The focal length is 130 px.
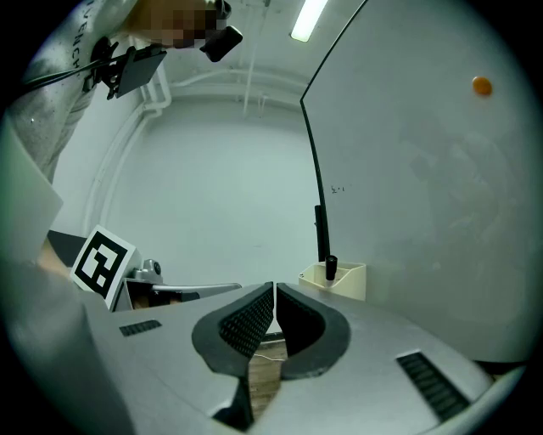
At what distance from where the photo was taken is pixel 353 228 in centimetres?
26.7

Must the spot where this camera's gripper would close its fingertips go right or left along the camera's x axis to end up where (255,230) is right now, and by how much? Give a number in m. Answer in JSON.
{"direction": "left", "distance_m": 0.179}

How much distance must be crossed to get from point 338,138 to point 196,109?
2.519 metres

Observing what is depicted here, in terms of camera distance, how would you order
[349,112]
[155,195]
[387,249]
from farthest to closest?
[155,195]
[349,112]
[387,249]

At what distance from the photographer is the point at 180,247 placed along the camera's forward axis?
47.79 inches

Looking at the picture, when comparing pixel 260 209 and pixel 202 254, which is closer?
pixel 202 254

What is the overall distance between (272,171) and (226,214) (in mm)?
833

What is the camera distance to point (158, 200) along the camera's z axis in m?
1.239

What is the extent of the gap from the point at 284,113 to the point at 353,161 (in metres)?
2.522

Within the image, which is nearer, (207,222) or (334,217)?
(334,217)

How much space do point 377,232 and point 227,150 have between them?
6.046 ft

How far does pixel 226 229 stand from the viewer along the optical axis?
1.376 metres

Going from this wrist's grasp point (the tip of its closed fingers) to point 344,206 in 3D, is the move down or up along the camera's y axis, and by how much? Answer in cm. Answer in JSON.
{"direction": "up", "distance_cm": 7.8}

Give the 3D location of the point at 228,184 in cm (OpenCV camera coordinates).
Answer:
(-52.6, -38.8, 148.9)

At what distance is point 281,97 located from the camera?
5.634 feet

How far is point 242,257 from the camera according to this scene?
4.454 feet

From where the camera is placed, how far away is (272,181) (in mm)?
1646

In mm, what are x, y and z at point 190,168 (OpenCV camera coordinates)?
(-1030, -608, 1409)

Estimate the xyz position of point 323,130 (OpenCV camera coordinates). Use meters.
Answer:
(0.177, -0.296, 0.375)

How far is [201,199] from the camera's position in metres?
1.374

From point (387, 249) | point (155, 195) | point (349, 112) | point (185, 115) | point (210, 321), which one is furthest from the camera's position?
point (185, 115)

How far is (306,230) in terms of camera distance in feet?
5.339

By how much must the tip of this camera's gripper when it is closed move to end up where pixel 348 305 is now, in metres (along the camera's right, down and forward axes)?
(0.051, -0.001, -0.047)

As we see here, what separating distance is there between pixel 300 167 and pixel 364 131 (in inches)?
66.40

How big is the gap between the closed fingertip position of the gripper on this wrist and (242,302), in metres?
0.037

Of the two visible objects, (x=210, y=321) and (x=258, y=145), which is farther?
(x=258, y=145)

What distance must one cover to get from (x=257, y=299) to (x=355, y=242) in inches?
10.46
